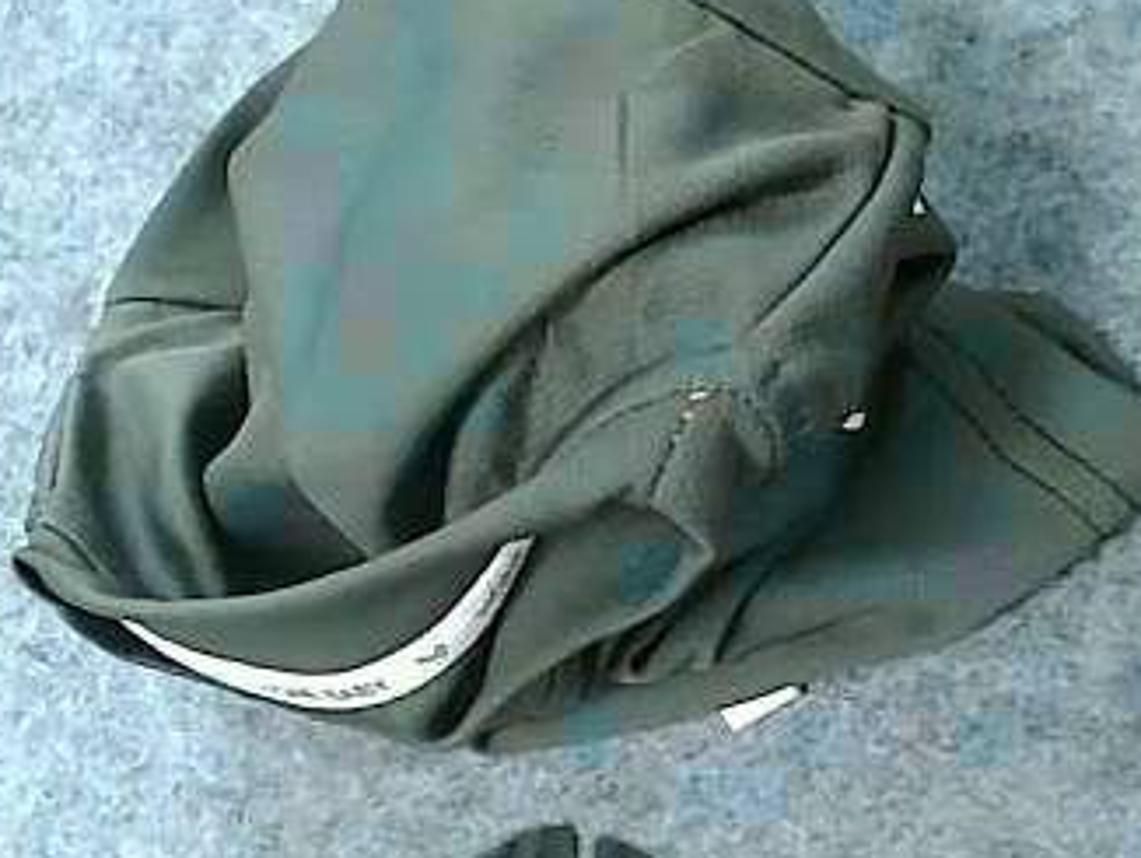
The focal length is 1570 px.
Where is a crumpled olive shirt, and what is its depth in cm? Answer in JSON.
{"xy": [554, 285], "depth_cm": 20.2}
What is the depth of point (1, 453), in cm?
34.3
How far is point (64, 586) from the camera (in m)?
0.247
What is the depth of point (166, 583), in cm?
26.4
